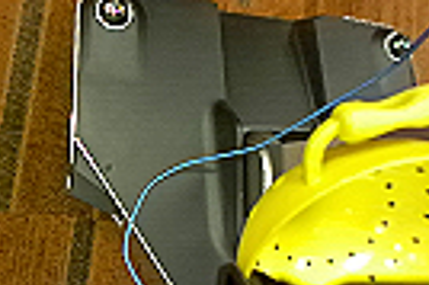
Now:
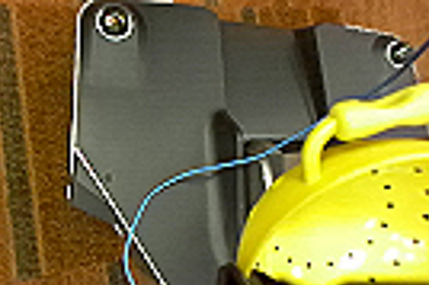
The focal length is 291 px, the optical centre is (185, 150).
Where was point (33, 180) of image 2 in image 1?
[28, 118]
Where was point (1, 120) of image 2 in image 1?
[15, 52]
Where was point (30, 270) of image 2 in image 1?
out of view
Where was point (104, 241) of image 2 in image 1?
hidden
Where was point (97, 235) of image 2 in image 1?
hidden
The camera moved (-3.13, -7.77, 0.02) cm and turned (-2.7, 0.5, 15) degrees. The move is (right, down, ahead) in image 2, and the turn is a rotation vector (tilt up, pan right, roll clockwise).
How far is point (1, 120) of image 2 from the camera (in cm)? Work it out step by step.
In image 1: (15, 52)
Lens distortion: small
Corrected for the turn = (15, 52) rotated by (2.7, -0.5, -15) degrees = (-13, 85)
Parallax in y = 85 - 120 = -35 px
Pixels from centre = 85 - 150 = -65 px
Depth = (focal length * move down - pixels from centre * move ahead) / parallax = (291 * (-7.77) - (-65) * 0.02) / (-35) = (-2261.07 - (-1.3)) / (-35) = -2259.77 / (-35) = 64.6 cm
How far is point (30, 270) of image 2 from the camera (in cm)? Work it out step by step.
In image 1: out of view, so can't triangulate
Depth by eye ≈ 64.7 cm
